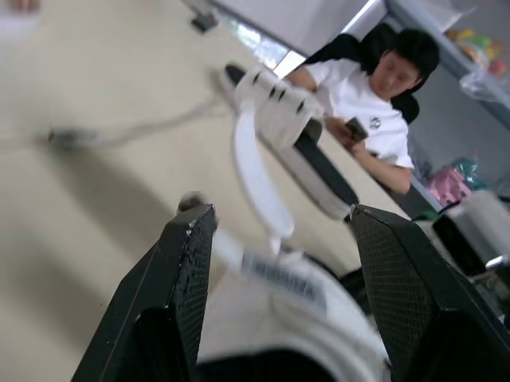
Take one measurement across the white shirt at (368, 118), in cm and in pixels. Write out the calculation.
Physical size ≈ 55.2 cm
Edge pixels: (320, 62), (411, 168)
Size in the image = sqrt((411 - 320)^2 + (168 - 62)^2) = 140 px
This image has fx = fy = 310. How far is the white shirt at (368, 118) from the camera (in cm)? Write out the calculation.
Distance = focal length * physical size / size in the image = 310 * 55.2 / 140 = 122.2 cm
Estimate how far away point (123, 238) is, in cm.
18.1
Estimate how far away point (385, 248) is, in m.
0.080
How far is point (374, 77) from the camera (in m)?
1.224
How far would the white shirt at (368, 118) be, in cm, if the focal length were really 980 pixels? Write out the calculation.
Distance = focal length * physical size / size in the image = 980 * 55.2 / 140 = 386.4 cm
